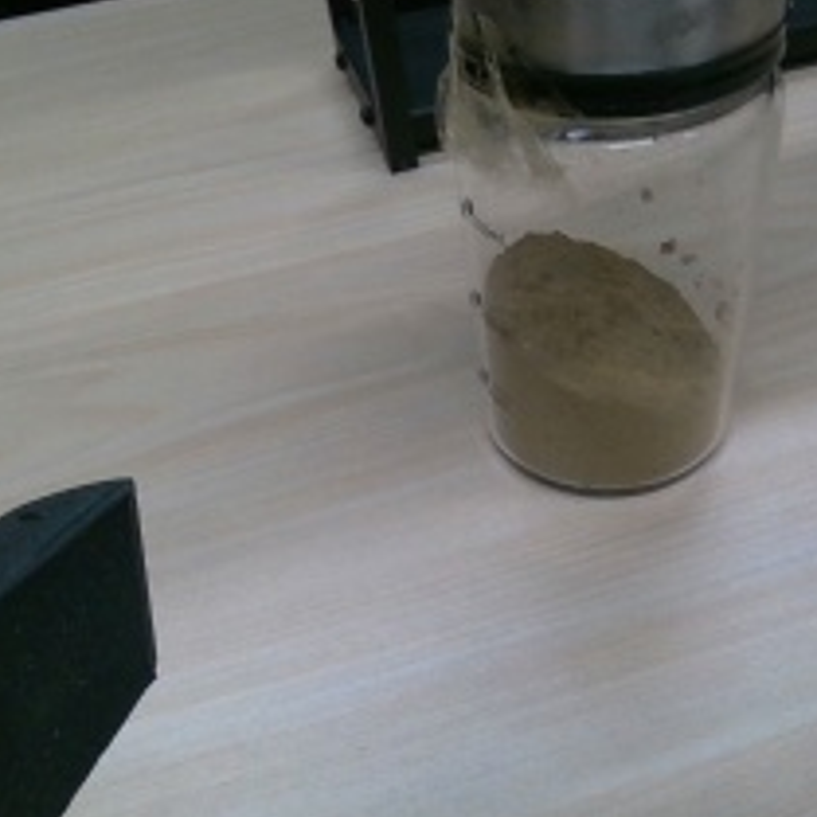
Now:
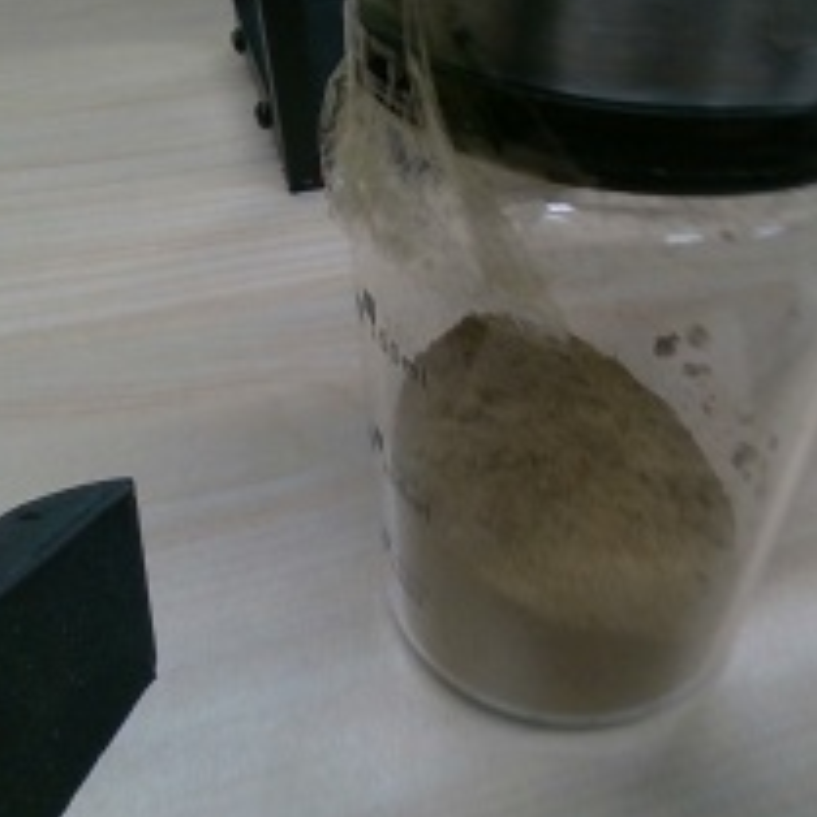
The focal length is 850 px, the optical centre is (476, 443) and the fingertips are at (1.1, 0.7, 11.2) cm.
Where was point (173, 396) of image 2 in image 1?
[321, 318]
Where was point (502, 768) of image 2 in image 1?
[569, 519]
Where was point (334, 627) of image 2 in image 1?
[450, 448]
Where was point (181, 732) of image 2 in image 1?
[357, 509]
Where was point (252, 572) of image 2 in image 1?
[391, 419]
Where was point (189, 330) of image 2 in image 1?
[325, 276]
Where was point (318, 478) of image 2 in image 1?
[432, 362]
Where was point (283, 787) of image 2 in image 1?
[422, 534]
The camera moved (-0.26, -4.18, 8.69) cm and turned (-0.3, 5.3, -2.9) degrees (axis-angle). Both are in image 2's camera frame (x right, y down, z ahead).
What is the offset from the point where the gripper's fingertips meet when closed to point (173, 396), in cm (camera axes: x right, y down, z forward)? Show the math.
In image 1: (321, 318)
Lens distortion: small
Without the rotation = (321, 318) rotated by (0.3, -5.3, 2.9) degrees = (245, 301)
Shift in y = 301 - 396 = -95 px
Pixels from centre = 301 - 443 = -142 px
Depth = (focal length * move down - pixels from centre * move ahead) / shift = (850 * (-4.18) - (-142) * 8.69) / (-95) = (-3553 - (-1233.98)) / (-95) = -2319.02 / (-95) = 24.4 cm
Right of the camera = (x - centre x) * depth / focal length = (173 - 476) * 24.4 / 850 = -8.7 cm
Down from the camera = (y - centre y) * depth / focal length = (396 - 443) * 24.4 / 850 = -1.3 cm
From the fingertips = (right, down, depth) - fingertips = (-8.7, -1.3, 24.4) - (1.1, 0.7, 11.2) = (-9.8, -2.0, 13.2) cm
Is that point where the fingertips would close? no
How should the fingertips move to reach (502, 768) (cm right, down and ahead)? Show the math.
In image 1: (569, 519)
Lens distortion: small
Without the rotation = (569, 519) rotated by (0.3, -5.3, 2.9) degrees = (486, 517)
Shift in y = 517 - 768 = -251 px
Pixels from centre = 517 - 443 = 74 px
Depth = (focal length * move down - pixels from centre * move ahead) / shift = (850 * (-4.18) - 74 * 8.69) / (-251) = (-3553 - 643.06) / (-251) = -4196.06 / (-251) = 16.7 cm
Right of the camera = (x - centre x) * depth / focal length = (502 - 476) * 16.7 / 850 = 0.5 cm
Down from the camera = (y - centre y) * depth / focal length = (768 - 443) * 16.7 / 850 = 6.4 cm
From the fingertips = (right, down, depth) - fingertips = (0.5, 6.4, 16.7) - (1.1, 0.7, 11.2) = (-0.6, 5.7, 5.5) cm
Is that point where the fingertips would close? no
